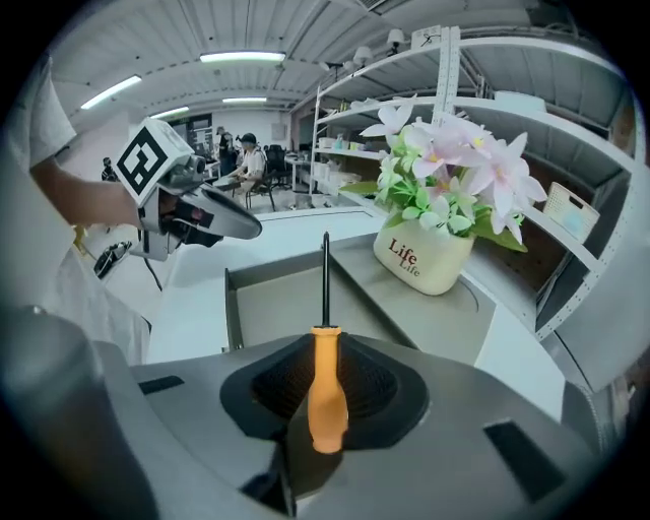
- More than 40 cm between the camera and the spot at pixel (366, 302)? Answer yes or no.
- No
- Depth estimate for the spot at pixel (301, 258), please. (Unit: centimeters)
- 22.7 cm
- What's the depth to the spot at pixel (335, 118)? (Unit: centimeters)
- 142.5 cm
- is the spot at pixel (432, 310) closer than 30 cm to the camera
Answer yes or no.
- Yes
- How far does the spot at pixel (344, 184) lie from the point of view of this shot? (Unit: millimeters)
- 1628 mm
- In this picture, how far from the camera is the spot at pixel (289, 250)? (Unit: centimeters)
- 29.8 cm
